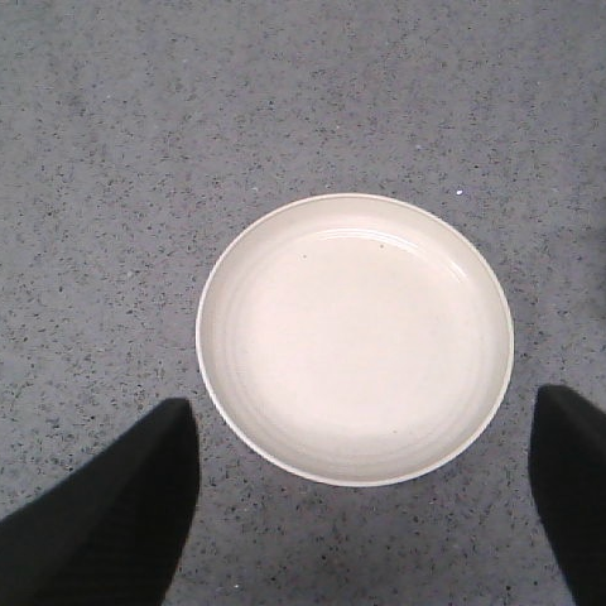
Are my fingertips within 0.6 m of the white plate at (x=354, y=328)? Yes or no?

Yes

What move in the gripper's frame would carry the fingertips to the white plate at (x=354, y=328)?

Left 0.001 m, down 0.108 m, forward 0.262 m

